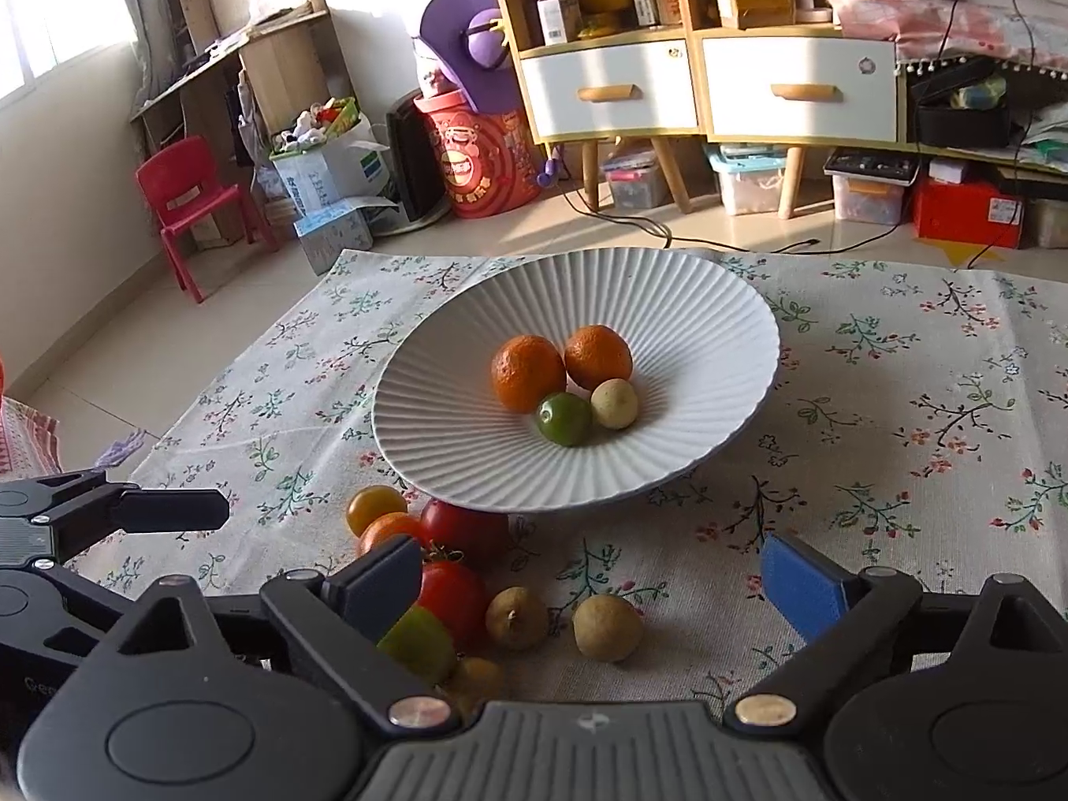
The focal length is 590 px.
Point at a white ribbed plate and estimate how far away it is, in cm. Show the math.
Location: (703, 336)
Edge pixels: (374, 418), (779, 341)
Size in the image = sqrt((779 - 374)**2 + (418 - 341)**2) = 412 px
Real size ~ 20.4 cm
Distance = focal length * real size / size in the image = 590 * 20.4 / 412 = 29.2 cm
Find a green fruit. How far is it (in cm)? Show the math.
Location: (563, 418)
Edge pixels: (539, 406), (589, 430)
Size in the image = sqrt((589 - 539)**2 + (430 - 406)**2) = 55 px
Real size ~ 2.7 cm
Distance = focal length * real size / size in the image = 590 * 2.7 / 55 = 29.0 cm
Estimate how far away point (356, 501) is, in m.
0.272
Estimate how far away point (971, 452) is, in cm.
23.7
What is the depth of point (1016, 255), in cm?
90.1
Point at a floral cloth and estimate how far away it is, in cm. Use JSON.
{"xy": [948, 428], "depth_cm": 25.1}
